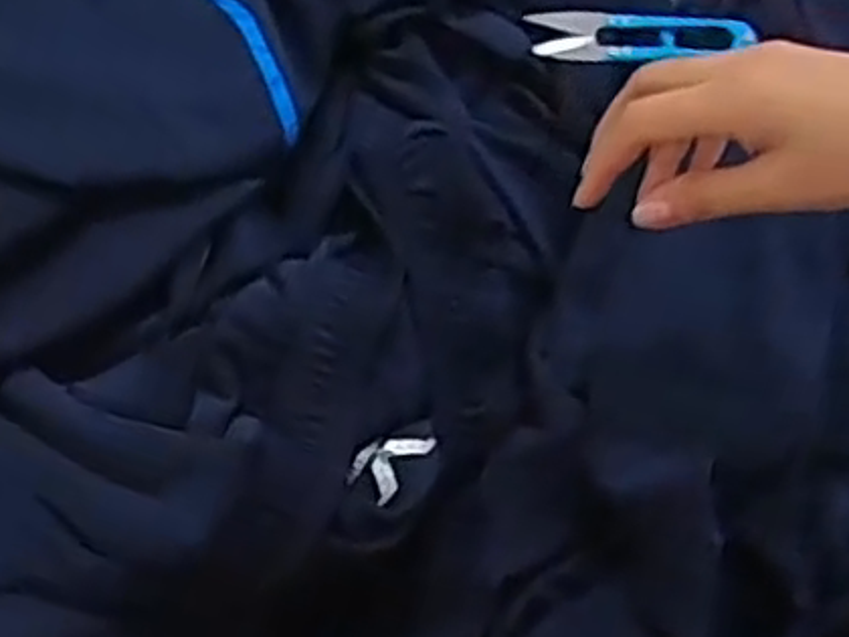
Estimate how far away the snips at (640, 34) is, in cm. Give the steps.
Endpoints: (533, 35), (756, 43)
Physical span ~ 12.0 cm
Span in the image = sqrt((756 - 533)**2 + (43 - 35)**2) = 223 px
Focal length ~ 1130 px
Distance = focal length * physical span / span in the image = 1130 * 12.0 / 223 = 60.8 cm
